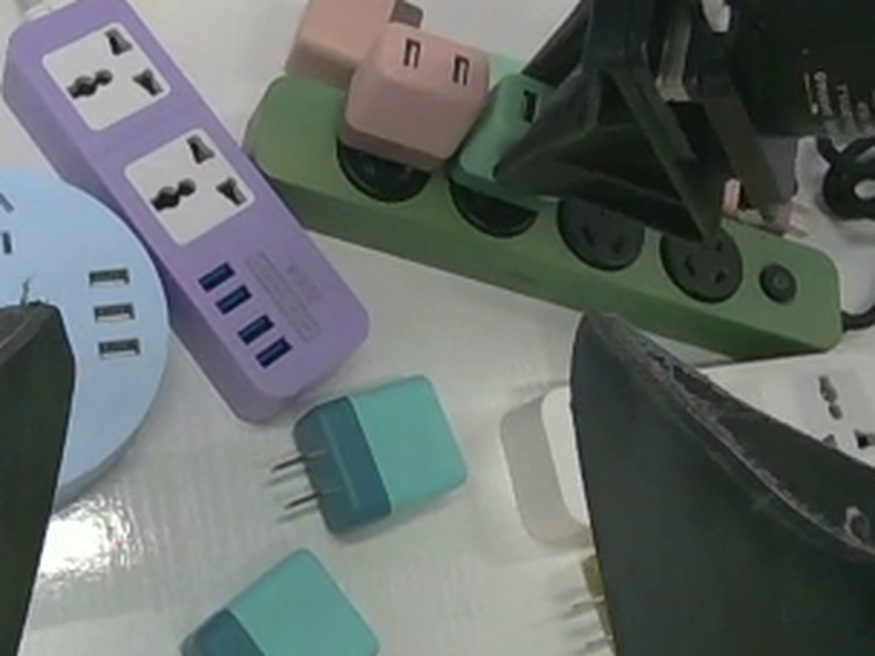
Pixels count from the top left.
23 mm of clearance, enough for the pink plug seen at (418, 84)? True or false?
False.
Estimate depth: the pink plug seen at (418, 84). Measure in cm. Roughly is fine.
37 cm.
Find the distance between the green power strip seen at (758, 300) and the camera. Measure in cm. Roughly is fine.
Somewhere near 44 cm.
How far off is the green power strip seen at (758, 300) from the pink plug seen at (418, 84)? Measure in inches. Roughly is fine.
approx 7 in
